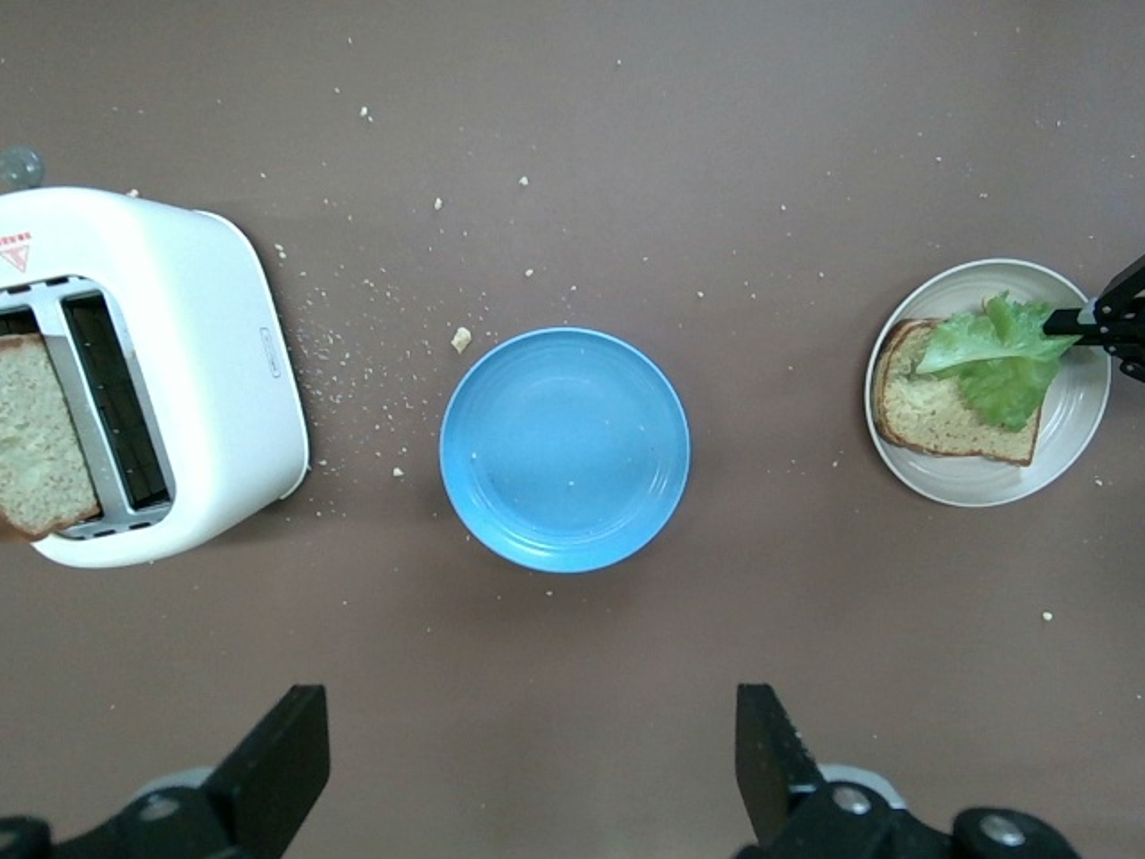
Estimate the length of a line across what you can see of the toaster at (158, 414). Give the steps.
Real size ~ 20.9 cm
Opposite edges: (124, 196), (180, 550)
Apparent size = sqrt((180 - 124)**2 + (550 - 196)**2) = 358 px
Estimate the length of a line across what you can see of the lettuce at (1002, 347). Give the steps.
Real size ~ 9.1 cm
Opposite edges: (965, 398), (1035, 303)
Apparent size = sqrt((1035 - 965)**2 + (398 - 303)**2) = 118 px
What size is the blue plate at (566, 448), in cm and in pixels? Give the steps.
Real size ~ 19.7 cm
Opposite edges: (441, 450), (689, 450)
Apparent size = 689 - 441 = 248 px
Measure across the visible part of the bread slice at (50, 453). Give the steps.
Real size ~ 9.8 cm
Opposite edges: (50, 362), (50, 532)
Apparent size = 532 - 362 = 170 px
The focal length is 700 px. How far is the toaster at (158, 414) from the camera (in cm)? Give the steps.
Distance from the camera = focal length * real size / apparent size = 700 * 20.9 / 358 = 40.9 cm
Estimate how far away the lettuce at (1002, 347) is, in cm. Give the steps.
Distance from the camera = focal length * real size / apparent size = 700 * 9.1 / 118 = 54.0 cm
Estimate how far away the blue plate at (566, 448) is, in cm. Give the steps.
Distance from the camera = focal length * real size / apparent size = 700 * 19.7 / 248 = 55.6 cm
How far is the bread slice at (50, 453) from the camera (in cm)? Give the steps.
Distance from the camera = focal length * real size / apparent size = 700 * 9.8 / 170 = 40.4 cm
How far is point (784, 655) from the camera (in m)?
0.605
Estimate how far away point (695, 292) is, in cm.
55.0
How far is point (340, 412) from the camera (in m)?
0.562
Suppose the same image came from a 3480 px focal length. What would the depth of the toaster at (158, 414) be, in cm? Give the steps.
Distance from the camera = focal length * real size / apparent size = 3480 * 20.9 / 358 = 203.2 cm
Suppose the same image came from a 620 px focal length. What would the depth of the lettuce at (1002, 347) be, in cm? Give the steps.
Distance from the camera = focal length * real size / apparent size = 620 * 9.1 / 118 = 47.8 cm
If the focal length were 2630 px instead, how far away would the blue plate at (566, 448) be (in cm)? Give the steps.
Distance from the camera = focal length * real size / apparent size = 2630 * 19.7 / 248 = 208.9 cm
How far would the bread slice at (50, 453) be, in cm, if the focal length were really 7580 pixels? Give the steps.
Distance from the camera = focal length * real size / apparent size = 7580 * 9.8 / 170 = 437.0 cm
